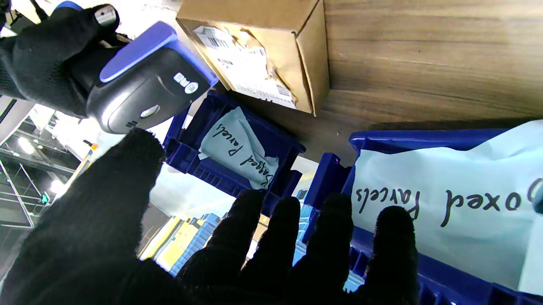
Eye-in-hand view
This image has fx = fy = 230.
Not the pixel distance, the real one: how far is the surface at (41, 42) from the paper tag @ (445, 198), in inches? About 12.7 in
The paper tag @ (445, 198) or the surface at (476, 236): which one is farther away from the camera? The paper tag @ (445, 198)
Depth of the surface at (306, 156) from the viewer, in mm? About 483 mm
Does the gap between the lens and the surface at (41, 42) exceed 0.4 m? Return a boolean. False
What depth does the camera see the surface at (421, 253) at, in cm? About 16.9 cm
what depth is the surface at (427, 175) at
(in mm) About 188 mm
